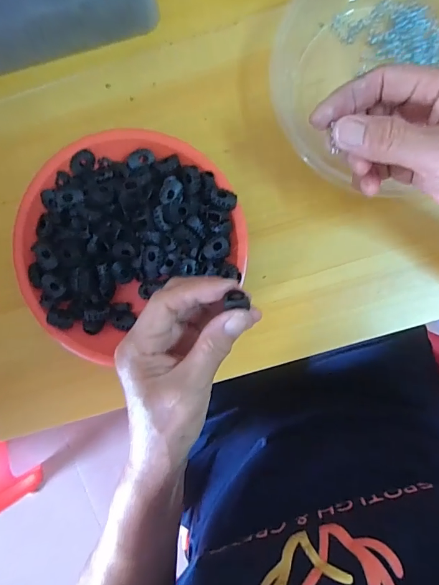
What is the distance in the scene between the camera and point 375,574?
19.8 cm

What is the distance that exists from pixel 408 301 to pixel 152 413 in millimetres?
252

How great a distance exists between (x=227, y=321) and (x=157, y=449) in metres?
0.10

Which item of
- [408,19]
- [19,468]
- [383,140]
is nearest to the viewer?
[383,140]

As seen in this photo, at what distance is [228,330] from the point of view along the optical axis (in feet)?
0.80

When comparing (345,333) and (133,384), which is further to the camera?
(345,333)

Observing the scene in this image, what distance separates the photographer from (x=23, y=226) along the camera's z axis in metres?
0.34

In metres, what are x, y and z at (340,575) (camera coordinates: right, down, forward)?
(0.066, 0.154, 0.203)

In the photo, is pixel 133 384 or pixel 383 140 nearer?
pixel 383 140

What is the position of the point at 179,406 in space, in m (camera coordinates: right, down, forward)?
(-0.025, 0.071, 0.239)

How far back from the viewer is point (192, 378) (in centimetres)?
24.1

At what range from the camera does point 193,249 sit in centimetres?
33.5

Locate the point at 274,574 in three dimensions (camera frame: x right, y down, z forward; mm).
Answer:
(32, 162, 216)

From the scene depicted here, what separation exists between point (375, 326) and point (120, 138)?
0.28 metres

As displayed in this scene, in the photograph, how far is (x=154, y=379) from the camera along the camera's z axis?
0.24 metres

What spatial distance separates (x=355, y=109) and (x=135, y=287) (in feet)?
0.73

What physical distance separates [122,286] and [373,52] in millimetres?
297

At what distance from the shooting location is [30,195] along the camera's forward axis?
0.34 metres

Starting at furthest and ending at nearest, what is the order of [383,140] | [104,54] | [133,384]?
[104,54]
[133,384]
[383,140]

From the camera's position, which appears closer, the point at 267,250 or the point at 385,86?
the point at 385,86

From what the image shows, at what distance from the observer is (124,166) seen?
329 mm

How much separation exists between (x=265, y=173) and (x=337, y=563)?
0.29m

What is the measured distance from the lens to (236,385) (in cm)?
47.1
